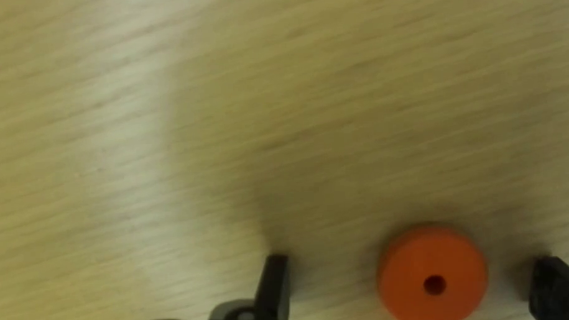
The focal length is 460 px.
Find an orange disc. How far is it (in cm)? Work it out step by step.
Position in the image: (433, 266)
Endpoints: (384, 254), (479, 302)
Size in the image = sqrt((479 - 384)**2 + (302 - 254)**2) = 106 px
Physical size ~ 3.6 cm
Depth = focal length * physical size / size in the image = 460 * 3.6 / 106 = 15.6 cm
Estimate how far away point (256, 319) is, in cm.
11.3
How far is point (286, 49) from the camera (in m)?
0.135
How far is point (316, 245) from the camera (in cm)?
15.7
